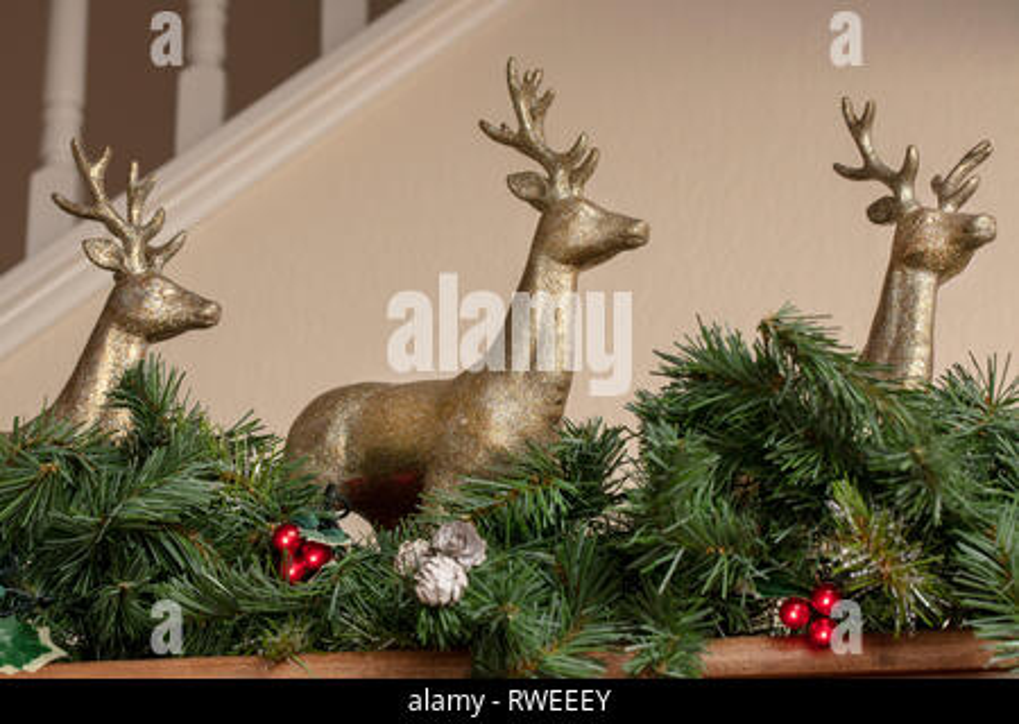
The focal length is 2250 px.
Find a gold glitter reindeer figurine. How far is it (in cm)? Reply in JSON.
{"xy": [492, 394], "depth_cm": 116.3}
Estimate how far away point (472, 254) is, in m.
1.63
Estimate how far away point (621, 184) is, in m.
1.64
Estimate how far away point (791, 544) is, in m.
1.01
